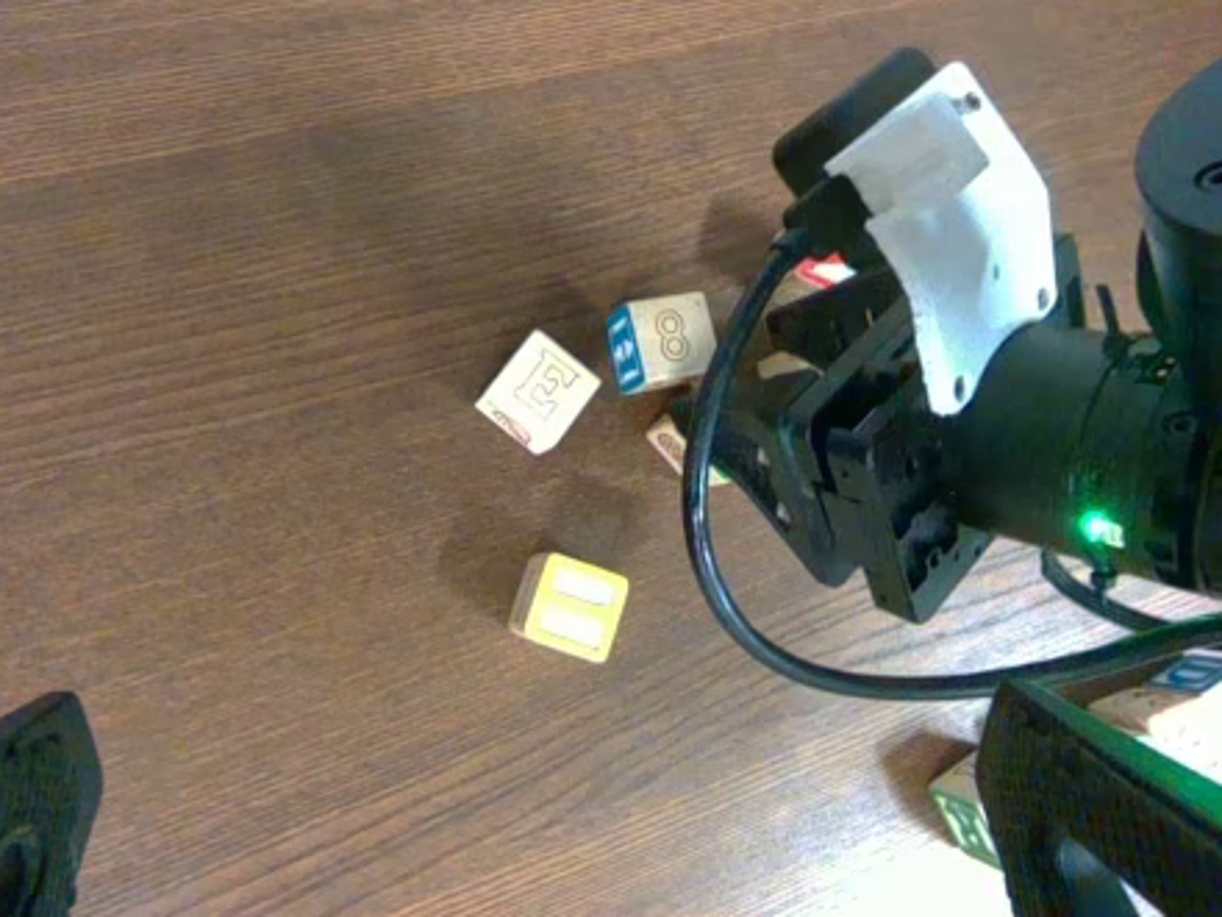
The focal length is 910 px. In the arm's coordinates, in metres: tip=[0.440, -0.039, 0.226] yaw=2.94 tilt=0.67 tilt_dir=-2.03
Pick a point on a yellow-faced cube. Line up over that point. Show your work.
Yellow-faced cube: at (570, 596)
Where the gripper would land: (408, 634)
Error right in the picture: about 0.052 m
Error up in the picture: about 0.014 m
Picture right, in the arm's axes = (cos(yaw), sin(yaw)) = (cos(2.94), sin(2.94)) = (-0.980, 0.200)
Picture up, in the arm's axes = (-sin(yaw), cos(yaw)) = (-0.200, -0.980)
Move = error right * picture right + error up * picture up = 0.052 * (-0.980, 0.200) + 0.014 * (-0.200, -0.980) = (-0.054, -0.003) m
New position = tip + move = (0.440, -0.039) + (-0.054, -0.003) = (0.386, -0.042) m
Distance to move = sqrt((-0.054)^2 + (-0.003)^2) = 0.054 m
Lined up before moving (within 0.02 m)? 0.054 >= 0.02, so no
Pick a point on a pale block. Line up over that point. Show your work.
Pale block: at (537, 393)
Where the gripper would land: (408, 634)
Error right in the picture: about 0.040 m
Error up in the picture: about 0.084 m
Picture right, in the arm's axes = (cos(yaw), sin(yaw)) = (cos(2.94), sin(2.94)) = (-0.980, 0.200)
Picture up, in the arm's axes = (-sin(yaw), cos(yaw)) = (-0.200, -0.980)
Move = error right * picture right + error up * picture up = 0.040 * (-0.980, 0.200) + 0.084 * (-0.200, -0.980) = (-0.056, -0.074) m
New position = tip + move = (0.440, -0.039) + (-0.056, -0.074) = (0.384, -0.113) m
Distance to move = sqrt((-0.056)^2 + (-0.074)^2) = 0.093 m
Lined up before moving (within 0.02 m)? 0.093 >= 0.02, so no
